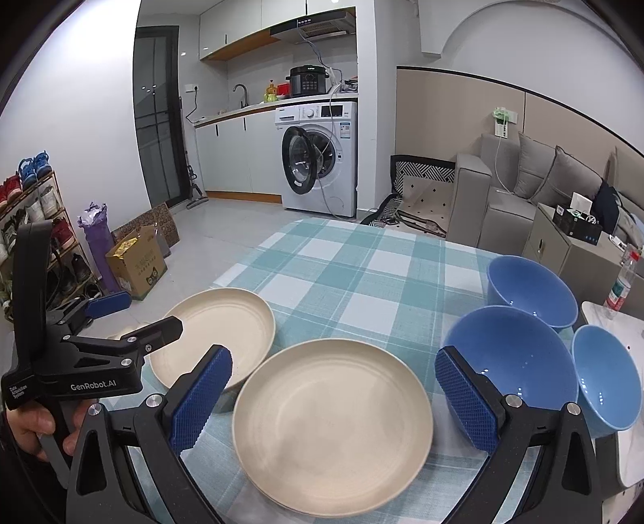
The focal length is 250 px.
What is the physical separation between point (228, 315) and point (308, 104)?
5.206ft

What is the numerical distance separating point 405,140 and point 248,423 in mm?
2114

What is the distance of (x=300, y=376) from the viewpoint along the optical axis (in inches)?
10.53

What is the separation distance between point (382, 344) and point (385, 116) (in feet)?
5.421

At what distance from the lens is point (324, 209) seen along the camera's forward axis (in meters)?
1.814

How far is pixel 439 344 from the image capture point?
30.3 centimetres

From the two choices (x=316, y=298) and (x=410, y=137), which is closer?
(x=316, y=298)

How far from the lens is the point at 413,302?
1.240 ft

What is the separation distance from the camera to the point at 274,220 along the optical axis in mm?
1846

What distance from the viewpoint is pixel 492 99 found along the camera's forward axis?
122.8cm

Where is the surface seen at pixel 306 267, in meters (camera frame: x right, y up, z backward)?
(-0.029, -0.010, -0.480)

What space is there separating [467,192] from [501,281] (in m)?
0.974

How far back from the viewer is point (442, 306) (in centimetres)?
36.6

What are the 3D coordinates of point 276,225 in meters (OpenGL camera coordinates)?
(-0.327, 0.266, -1.770)

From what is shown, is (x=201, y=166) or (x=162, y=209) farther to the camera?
(x=201, y=166)

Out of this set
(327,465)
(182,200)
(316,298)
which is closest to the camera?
(327,465)

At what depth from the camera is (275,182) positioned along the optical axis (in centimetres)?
204.3
